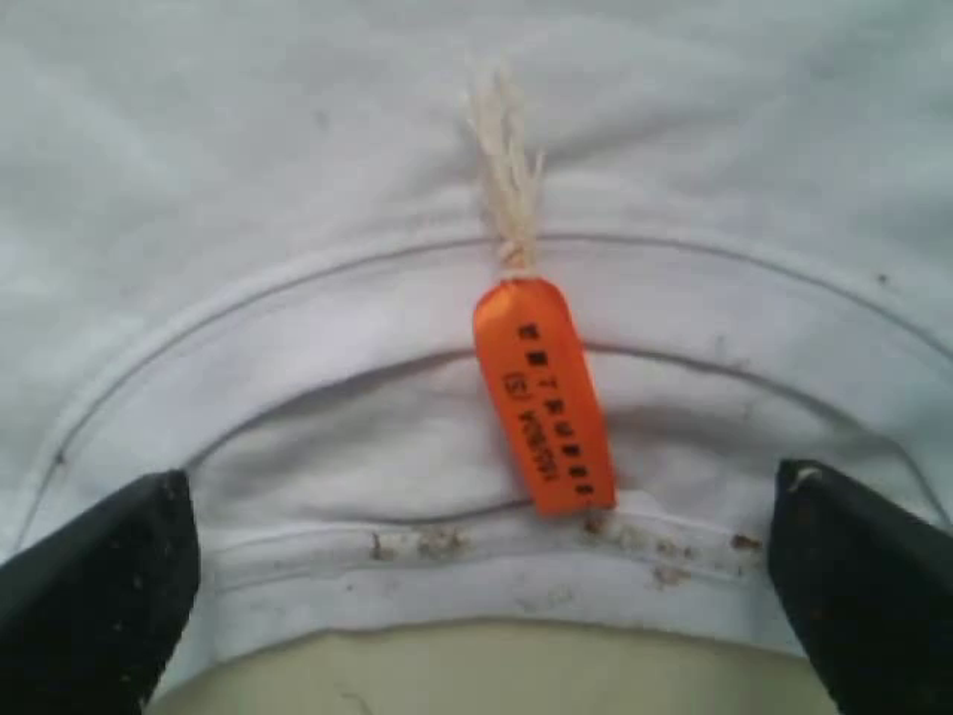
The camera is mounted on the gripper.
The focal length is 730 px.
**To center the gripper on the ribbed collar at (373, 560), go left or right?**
left

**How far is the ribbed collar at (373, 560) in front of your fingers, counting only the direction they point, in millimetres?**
10

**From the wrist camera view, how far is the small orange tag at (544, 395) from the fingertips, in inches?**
1.0

